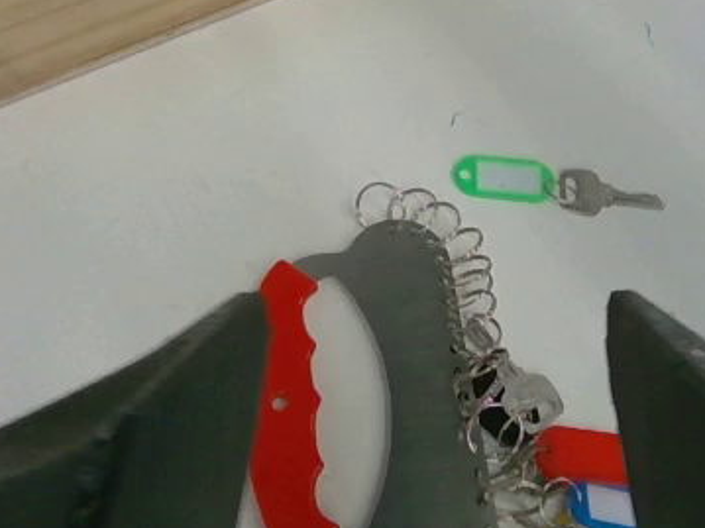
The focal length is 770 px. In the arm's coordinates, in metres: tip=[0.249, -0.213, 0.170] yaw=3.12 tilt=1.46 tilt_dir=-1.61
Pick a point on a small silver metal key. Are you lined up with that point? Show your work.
Small silver metal key: pixel (584, 195)
Where the gripper would land, going straight down: (358, 491)
Error right in the image ≈ 0.098 m
Error up in the image ≈ 0.138 m
Image right, in the arm's axes = (cos(yaw), sin(yaw)) = (cos(3.12), sin(3.12)) = (-1.000, 0.022)
Image up, in the arm's axes = (-sin(yaw), cos(yaw)) = (-0.022, -1.000)
Move = error right · image right + error up · image up = 0.098 · (-1.000, 0.022) + 0.138 · (-0.022, -1.000) = (-0.101, -0.136) m
New position = tip + move = (0.249, -0.213) + (-0.101, -0.136) = (0.148, -0.349) m
Distance to move = √((-0.101)² + (-0.136)²) = 0.169 m
Lined up (within 0.02 m)? 0.169 ≥ 0.02, so no
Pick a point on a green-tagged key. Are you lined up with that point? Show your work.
Green-tagged key: pixel (484, 175)
Where the gripper would land, going straight down: (358, 491)
Error right in the image ≈ 0.050 m
Error up in the image ≈ 0.143 m
Image right, in the arm's axes = (cos(yaw), sin(yaw)) = (cos(3.12), sin(3.12)) = (-1.000, 0.022)
Image up, in the arm's axes = (-sin(yaw), cos(yaw)) = (-0.022, -1.000)
Move = error right · image right + error up · image up = 0.050 · (-1.000, 0.022) + 0.143 · (-0.022, -1.000) = (-0.053, -0.142) m
New position = tip + move = (0.249, -0.213) + (-0.053, -0.142) = (0.196, -0.355) m
Distance to move = √((-0.053)² + (-0.142)²) = 0.152 m
Lined up (within 0.02 m)? 0.152 ≥ 0.02, so no
